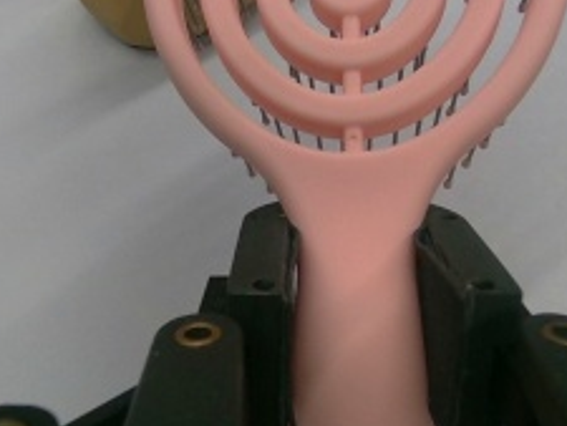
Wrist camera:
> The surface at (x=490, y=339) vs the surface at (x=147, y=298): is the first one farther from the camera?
No
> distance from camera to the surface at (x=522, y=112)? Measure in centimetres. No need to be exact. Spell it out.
Twenty-one centimetres
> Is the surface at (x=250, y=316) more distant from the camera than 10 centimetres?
No
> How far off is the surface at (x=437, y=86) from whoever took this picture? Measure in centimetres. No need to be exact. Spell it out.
Eight centimetres
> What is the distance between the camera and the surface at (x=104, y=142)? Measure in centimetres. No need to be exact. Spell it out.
Twenty-one centimetres
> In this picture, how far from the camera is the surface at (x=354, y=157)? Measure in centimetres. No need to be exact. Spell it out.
Eight centimetres
